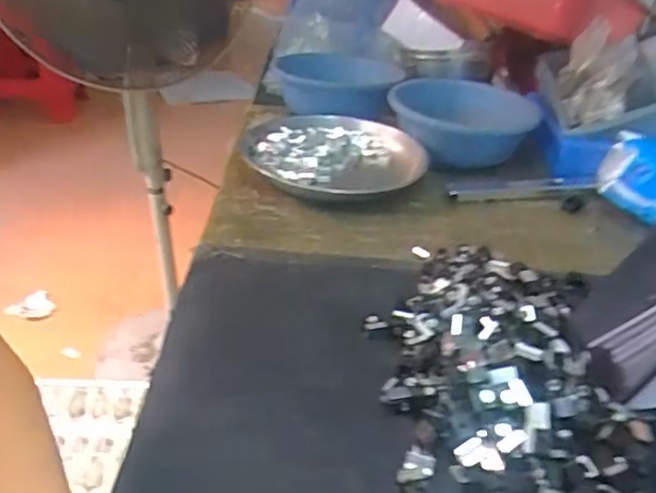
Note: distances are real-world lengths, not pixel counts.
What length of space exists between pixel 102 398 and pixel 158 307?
32.3cm

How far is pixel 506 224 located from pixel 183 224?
37.76 inches

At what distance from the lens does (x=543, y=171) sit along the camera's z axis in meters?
0.794

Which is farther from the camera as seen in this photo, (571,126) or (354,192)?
(571,126)

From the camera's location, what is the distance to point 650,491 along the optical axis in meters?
0.374

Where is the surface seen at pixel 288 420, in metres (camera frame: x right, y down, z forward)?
(-0.027, 0.117, 0.409)

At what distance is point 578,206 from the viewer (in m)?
0.748

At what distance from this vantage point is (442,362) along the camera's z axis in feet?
1.439

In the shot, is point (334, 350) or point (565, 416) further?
point (334, 350)

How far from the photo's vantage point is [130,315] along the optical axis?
65.34 inches

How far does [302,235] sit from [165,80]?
2.646 feet

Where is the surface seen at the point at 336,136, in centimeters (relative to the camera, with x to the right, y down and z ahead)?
(1.2, -15.0, 83.2)

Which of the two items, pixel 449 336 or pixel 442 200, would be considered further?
pixel 442 200

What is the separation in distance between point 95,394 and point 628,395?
3.989ft

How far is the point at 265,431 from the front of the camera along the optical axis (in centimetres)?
40.1

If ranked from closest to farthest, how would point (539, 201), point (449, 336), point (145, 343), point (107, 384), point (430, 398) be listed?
point (430, 398), point (449, 336), point (539, 201), point (107, 384), point (145, 343)

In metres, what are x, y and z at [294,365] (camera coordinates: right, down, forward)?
(-0.025, 0.089, 0.456)

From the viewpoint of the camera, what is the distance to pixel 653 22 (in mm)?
1337

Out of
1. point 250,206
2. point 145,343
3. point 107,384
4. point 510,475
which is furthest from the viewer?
point 145,343

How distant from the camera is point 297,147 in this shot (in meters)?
0.794

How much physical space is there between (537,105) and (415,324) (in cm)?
55.2

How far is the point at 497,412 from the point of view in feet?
1.276

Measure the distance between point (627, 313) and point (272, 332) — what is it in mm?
267
